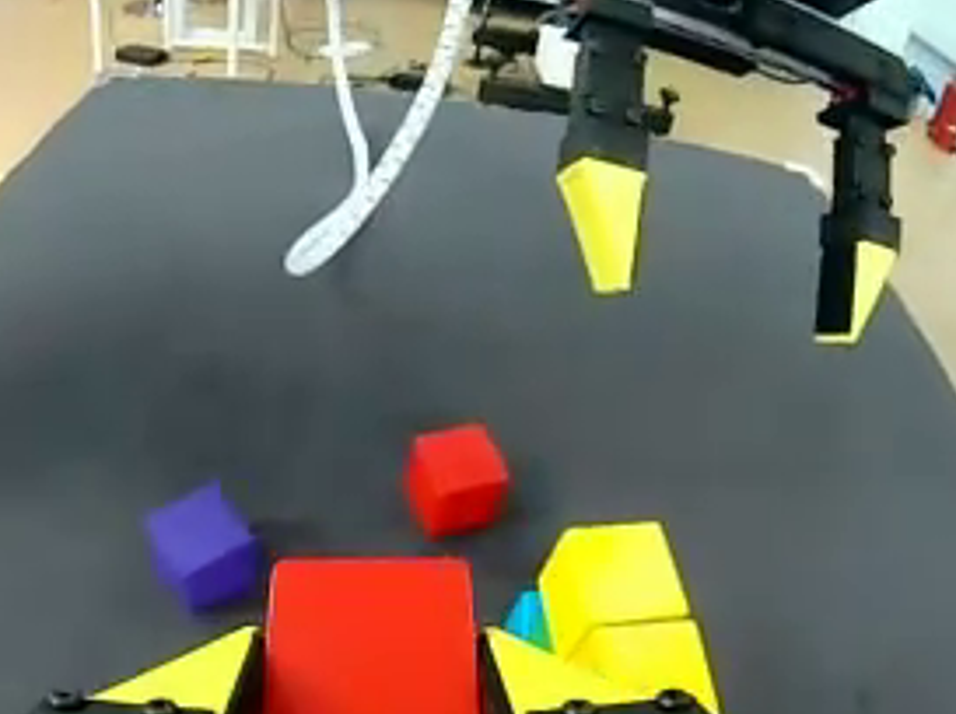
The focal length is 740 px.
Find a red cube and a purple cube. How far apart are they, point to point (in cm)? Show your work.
Red cube: pixel (456, 474), depth ≈ 28.4 cm
Purple cube: pixel (208, 551), depth ≈ 24.5 cm
Gap across the image ≈ 9.1 cm
Depth gap = 28.4 − 24.5 = 3.9 cm
Distance = √(gap across the image² + depth gap²) = √(9.1² + 3.9²) = 9.9 cm
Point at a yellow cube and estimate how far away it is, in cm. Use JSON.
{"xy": [611, 572], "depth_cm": 18.7}
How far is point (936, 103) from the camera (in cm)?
334.0
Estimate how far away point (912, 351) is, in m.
0.433
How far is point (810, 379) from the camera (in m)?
0.397
